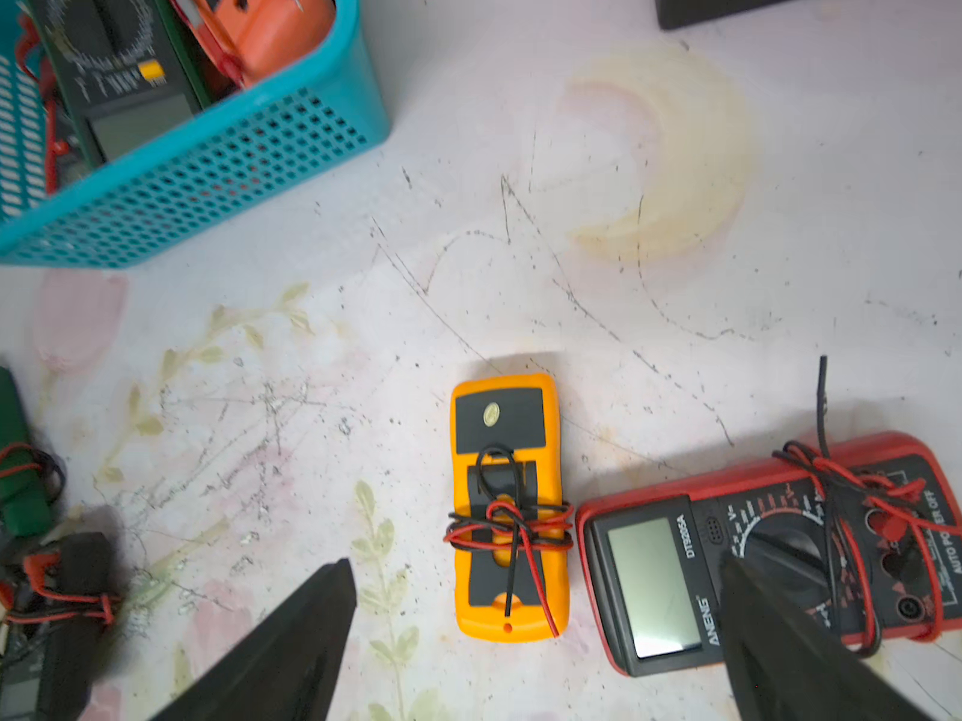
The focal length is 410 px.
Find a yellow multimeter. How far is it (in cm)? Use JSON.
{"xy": [511, 592], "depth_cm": 21.0}
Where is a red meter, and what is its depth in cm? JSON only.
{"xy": [655, 536], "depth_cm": 22.3}
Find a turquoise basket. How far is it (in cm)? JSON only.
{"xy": [299, 124], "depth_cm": 26.6}
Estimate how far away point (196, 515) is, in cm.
32.1
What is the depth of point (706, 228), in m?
0.270
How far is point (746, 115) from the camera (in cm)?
27.3
